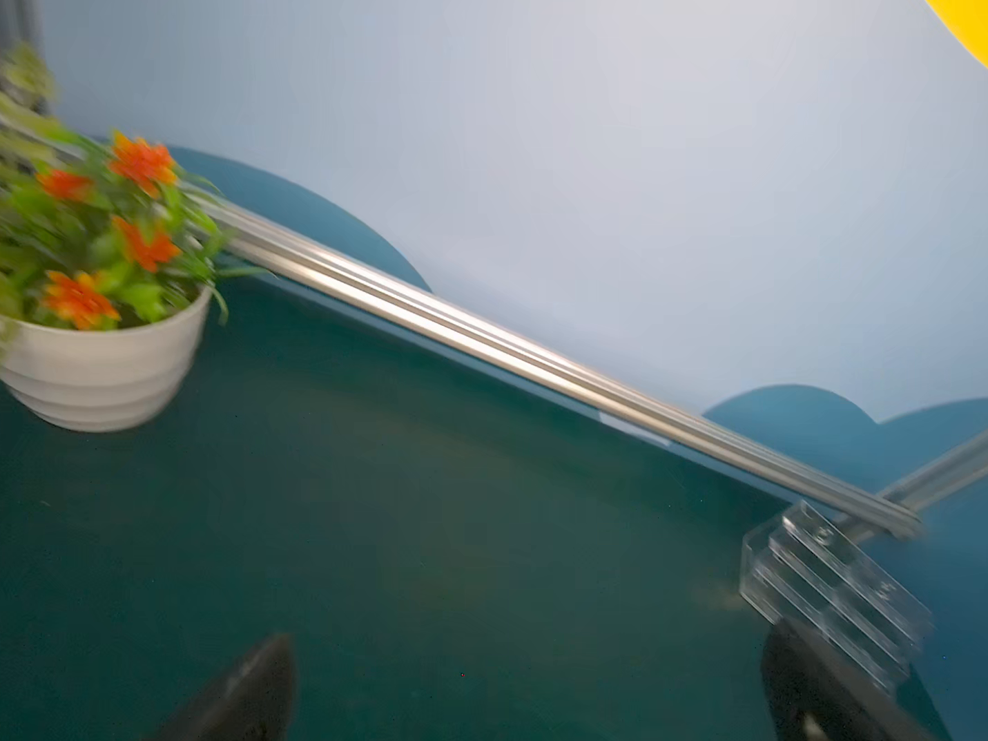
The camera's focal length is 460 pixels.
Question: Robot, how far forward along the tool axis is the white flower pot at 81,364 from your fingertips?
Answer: I'd say 0.178 m.

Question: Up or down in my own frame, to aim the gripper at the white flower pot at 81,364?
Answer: You'd move down.

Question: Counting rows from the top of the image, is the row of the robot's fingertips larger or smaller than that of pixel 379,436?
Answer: The row number is larger for the robot's fingertips.

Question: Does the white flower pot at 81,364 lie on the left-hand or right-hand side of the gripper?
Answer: I'd say left.

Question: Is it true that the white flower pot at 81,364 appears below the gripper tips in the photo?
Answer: No.

